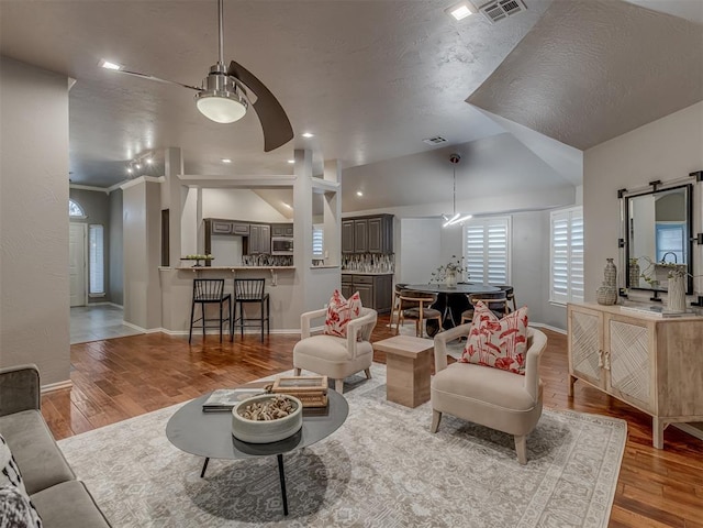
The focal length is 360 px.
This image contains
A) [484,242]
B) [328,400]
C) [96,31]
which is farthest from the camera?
[484,242]

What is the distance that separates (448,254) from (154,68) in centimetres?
623

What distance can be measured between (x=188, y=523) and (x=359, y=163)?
581 centimetres

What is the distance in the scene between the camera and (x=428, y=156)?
6246mm

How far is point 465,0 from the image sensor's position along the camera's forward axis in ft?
7.72

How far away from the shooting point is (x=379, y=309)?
8.03 meters

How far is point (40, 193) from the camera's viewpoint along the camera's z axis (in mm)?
3273

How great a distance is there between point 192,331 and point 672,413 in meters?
5.79

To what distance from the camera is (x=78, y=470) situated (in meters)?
2.16

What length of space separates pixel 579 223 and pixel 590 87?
321cm

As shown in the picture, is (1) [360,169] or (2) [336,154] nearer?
(2) [336,154]

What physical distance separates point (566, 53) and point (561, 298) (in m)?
4.47

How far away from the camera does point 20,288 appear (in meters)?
3.19

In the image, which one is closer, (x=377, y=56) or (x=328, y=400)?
(x=328, y=400)

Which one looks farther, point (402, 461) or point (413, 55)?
point (413, 55)

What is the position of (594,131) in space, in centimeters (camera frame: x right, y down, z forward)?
(235, -128, 352)

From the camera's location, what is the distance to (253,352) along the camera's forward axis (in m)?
4.80

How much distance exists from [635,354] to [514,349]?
0.93m

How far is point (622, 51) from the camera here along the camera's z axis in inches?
98.0

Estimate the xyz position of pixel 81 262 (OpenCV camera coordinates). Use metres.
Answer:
(-6.65, -0.04, 8.99)

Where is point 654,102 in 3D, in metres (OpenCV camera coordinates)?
(2.34, -1.24, 2.81)

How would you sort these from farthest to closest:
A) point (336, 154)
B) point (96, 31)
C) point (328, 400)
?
point (336, 154) > point (96, 31) > point (328, 400)

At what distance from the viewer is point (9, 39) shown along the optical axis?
284 cm
